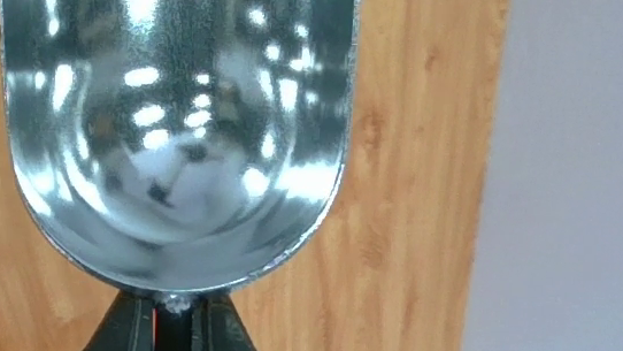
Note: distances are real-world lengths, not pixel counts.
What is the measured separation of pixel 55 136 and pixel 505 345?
725 mm

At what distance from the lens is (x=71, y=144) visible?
0.110 metres

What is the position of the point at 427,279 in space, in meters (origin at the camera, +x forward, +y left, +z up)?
(0.709, -0.102, -0.096)

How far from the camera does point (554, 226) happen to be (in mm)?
672

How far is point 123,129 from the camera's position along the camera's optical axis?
11.1cm

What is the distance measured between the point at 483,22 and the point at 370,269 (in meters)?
0.212

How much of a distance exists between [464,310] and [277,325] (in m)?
0.284

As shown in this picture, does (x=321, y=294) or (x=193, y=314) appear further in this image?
(x=321, y=294)

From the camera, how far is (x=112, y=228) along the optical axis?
11.1 cm

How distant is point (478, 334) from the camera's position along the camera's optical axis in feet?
2.609

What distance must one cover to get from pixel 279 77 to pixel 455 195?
57.9 centimetres

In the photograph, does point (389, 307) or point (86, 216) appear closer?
point (86, 216)

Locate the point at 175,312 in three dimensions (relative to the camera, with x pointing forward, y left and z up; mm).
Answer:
(117, 22, -22)

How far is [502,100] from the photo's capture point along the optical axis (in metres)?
0.657

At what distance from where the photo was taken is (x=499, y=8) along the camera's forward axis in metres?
0.610

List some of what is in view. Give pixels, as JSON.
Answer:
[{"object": "empty metal scoop", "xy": [177, 28]}]

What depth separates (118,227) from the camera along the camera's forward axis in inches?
4.37

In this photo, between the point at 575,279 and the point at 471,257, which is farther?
the point at 471,257
